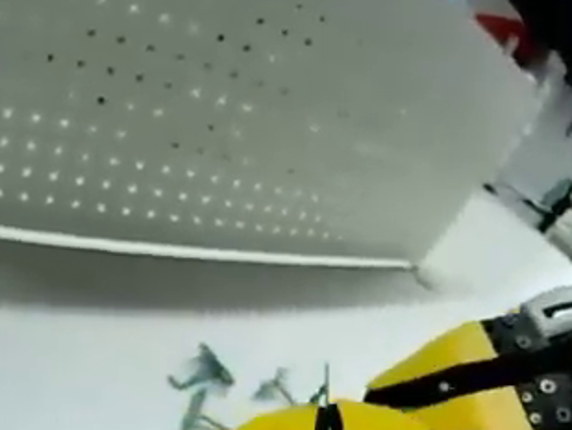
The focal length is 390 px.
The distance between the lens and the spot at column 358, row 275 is 22.4 in.
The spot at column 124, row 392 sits 10.2 in from the camera.
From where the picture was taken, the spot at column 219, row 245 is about 17.4 in away.
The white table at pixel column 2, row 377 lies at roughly 8.3 in from the camera.
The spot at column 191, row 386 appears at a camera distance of 11.5 in.
